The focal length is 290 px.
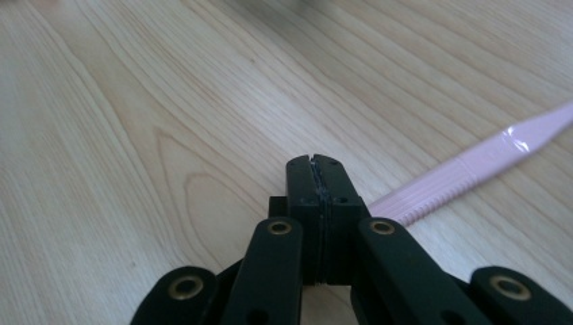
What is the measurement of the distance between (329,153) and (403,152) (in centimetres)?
2.9

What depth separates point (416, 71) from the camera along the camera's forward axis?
0.428ft

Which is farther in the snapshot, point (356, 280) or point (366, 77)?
point (366, 77)

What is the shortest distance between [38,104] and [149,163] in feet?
0.271

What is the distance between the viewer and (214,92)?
0.143 metres

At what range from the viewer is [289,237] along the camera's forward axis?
6.6 centimetres

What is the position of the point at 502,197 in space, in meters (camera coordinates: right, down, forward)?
(0.078, 0.013, 0.105)

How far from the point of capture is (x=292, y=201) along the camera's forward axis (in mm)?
77

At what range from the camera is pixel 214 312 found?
5.2 cm

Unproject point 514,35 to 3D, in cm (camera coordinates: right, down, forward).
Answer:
(10.2, -5.6, 13.0)

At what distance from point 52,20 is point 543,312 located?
0.855 ft

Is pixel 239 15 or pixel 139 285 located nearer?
pixel 139 285

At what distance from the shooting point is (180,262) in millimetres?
114

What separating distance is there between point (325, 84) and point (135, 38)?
0.114m

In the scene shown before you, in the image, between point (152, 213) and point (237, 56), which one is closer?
point (152, 213)

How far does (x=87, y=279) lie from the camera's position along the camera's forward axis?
0.382ft

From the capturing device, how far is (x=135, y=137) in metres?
0.140

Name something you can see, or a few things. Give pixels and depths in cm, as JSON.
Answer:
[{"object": "handle", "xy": [466, 165], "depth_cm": 11.1}]
